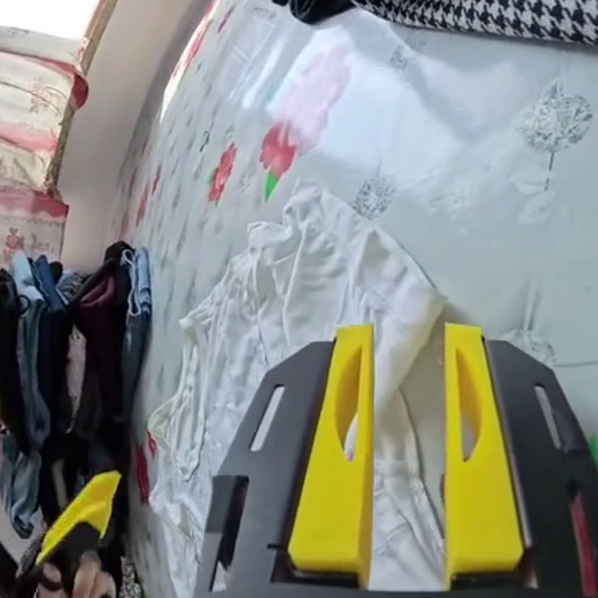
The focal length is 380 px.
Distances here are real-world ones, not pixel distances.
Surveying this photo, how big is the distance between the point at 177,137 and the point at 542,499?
0.848 meters

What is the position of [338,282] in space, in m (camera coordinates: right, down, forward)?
(0.022, -0.010, 0.213)

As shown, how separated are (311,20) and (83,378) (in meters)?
0.682

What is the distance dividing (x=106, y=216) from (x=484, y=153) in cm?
172.1

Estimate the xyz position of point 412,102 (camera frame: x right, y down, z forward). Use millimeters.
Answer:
(58, -112, 191)

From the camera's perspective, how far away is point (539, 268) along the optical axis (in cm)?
11.8

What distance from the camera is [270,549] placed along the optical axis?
0.060 meters

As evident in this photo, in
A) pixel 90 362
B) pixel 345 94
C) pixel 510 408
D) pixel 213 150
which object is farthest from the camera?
pixel 90 362

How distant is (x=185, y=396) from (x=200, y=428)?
0.219ft

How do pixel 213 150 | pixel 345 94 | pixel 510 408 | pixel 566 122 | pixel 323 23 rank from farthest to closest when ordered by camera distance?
pixel 213 150 → pixel 323 23 → pixel 345 94 → pixel 566 122 → pixel 510 408

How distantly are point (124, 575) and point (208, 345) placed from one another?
0.848m

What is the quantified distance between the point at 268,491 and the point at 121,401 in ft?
2.572

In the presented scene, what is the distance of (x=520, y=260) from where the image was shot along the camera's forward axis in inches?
4.90

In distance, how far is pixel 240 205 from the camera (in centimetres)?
36.5

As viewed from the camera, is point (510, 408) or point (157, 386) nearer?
point (510, 408)

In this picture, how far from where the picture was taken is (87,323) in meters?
0.651

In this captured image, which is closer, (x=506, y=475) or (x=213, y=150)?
(x=506, y=475)

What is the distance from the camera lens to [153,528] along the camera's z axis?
1.868 feet

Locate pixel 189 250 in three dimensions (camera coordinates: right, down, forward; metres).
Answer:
(-0.144, -0.064, 0.491)

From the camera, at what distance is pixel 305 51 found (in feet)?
1.079

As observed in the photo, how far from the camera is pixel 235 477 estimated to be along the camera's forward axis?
0.248 feet

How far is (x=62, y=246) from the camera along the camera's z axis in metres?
1.538

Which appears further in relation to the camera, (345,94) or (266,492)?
(345,94)
